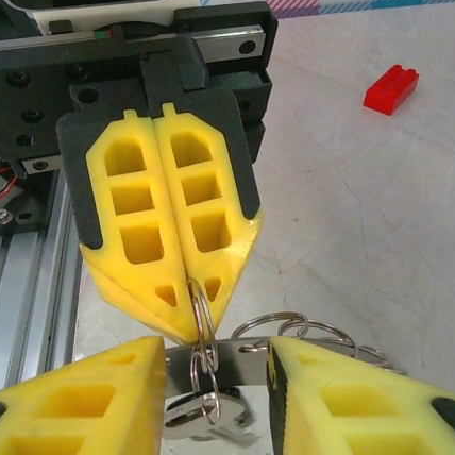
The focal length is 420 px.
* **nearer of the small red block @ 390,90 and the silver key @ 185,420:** silver key
